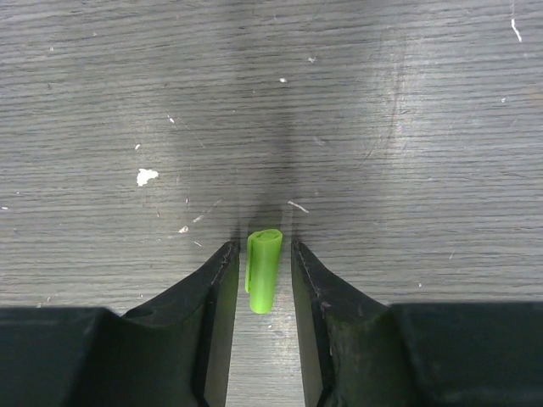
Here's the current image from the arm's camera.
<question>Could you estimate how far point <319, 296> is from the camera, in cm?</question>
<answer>That's 8.4 centimeters.</answer>
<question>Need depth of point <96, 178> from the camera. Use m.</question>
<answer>The depth is 0.140 meters.</answer>
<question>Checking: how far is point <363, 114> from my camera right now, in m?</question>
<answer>Estimated at 0.122 meters.</answer>
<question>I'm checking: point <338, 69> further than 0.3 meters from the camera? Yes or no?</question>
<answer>no</answer>
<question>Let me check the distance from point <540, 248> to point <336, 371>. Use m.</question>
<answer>Around 0.136 meters, point to point.</answer>
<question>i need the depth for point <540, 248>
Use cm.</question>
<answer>That's 14.3 centimeters.</answer>
